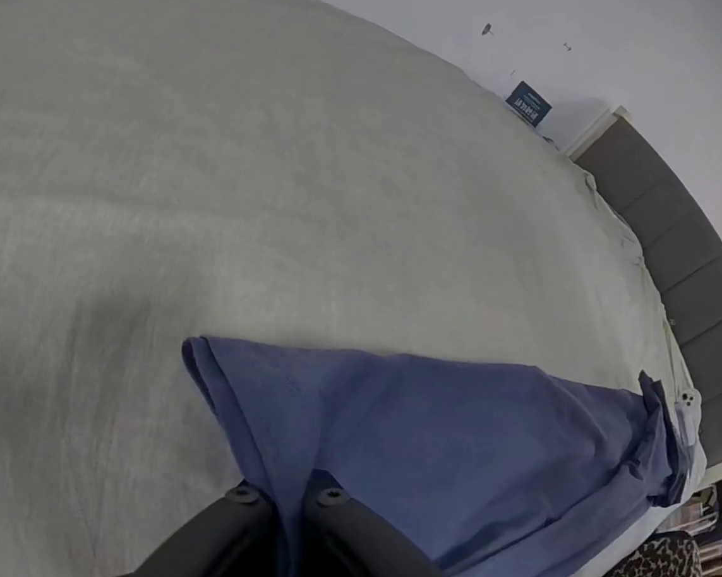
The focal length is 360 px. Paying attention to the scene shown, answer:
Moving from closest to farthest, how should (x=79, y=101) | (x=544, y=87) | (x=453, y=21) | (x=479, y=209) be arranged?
1. (x=79, y=101)
2. (x=479, y=209)
3. (x=453, y=21)
4. (x=544, y=87)

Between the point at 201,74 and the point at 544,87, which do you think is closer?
the point at 201,74

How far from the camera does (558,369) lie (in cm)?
30.8

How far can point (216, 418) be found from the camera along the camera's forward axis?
0.401 ft

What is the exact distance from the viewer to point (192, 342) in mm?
130

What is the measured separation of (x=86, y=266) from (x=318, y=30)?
0.512 metres

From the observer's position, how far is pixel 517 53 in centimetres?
96.4

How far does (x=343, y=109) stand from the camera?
1.040 ft

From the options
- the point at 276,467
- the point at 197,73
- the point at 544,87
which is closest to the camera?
the point at 276,467

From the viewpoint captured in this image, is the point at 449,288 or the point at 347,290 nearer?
the point at 347,290

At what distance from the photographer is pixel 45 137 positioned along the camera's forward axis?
13.6 cm

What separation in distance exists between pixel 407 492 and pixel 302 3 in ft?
2.636

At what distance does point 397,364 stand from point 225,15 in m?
0.440

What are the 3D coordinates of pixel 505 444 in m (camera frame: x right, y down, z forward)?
(0.094, 0.094, 0.200)

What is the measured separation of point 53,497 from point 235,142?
219 millimetres

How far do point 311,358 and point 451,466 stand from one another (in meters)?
0.098

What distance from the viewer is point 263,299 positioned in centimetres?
16.4

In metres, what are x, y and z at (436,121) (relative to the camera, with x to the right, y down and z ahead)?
(0.108, -0.224, 0.450)

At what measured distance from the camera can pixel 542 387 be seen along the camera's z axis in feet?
0.781

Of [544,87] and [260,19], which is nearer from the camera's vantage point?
[260,19]

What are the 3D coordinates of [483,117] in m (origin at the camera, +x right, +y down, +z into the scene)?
(0.257, -0.342, 0.656)

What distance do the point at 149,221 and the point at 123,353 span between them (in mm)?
69

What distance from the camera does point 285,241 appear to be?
19.1cm
